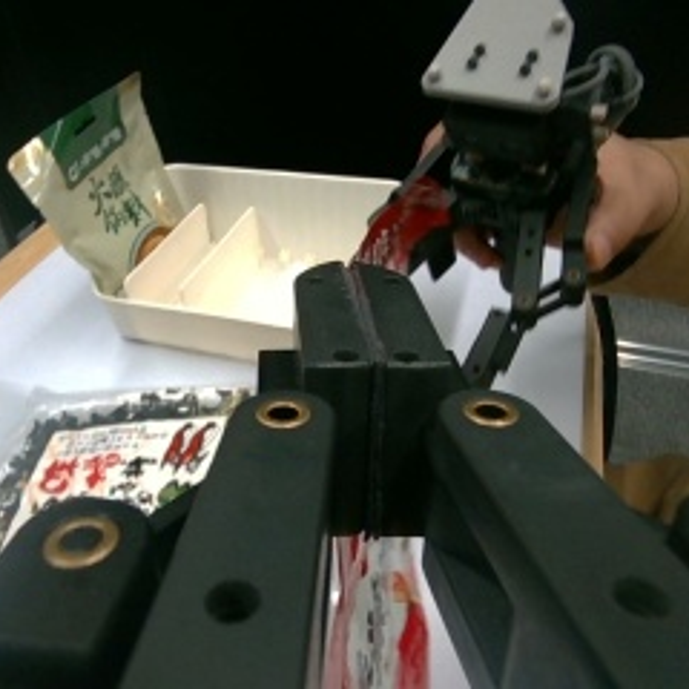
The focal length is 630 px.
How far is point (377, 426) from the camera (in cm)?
8.9
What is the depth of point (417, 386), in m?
0.09
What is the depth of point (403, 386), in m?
0.09
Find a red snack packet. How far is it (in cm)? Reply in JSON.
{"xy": [414, 213], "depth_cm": 29.5}
